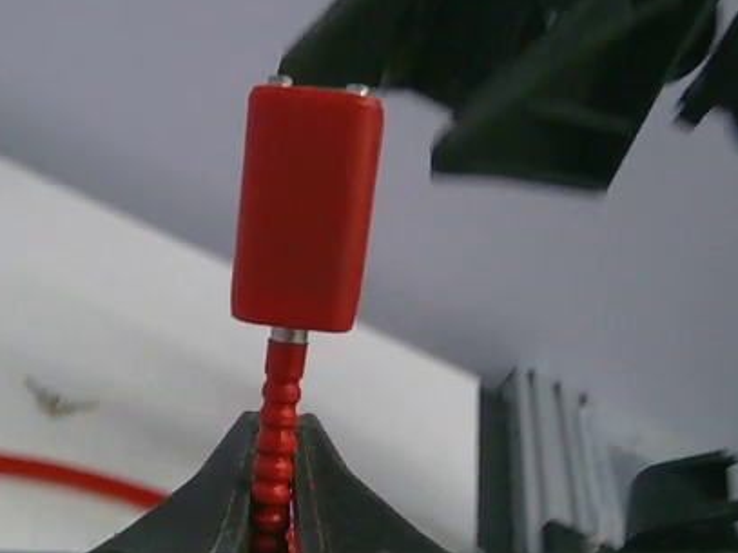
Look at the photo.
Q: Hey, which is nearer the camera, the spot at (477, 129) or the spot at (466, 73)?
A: spot at (477, 129)
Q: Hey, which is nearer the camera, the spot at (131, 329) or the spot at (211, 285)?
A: spot at (131, 329)
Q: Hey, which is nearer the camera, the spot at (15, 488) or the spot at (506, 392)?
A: spot at (15, 488)
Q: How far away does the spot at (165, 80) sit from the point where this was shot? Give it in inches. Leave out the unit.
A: 25.8
